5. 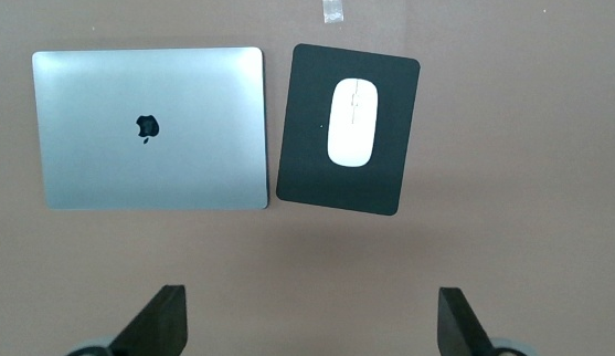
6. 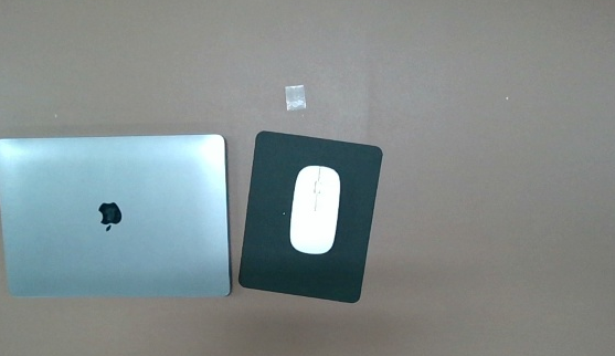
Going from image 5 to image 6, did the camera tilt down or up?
Up.
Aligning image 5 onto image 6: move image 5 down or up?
Down.
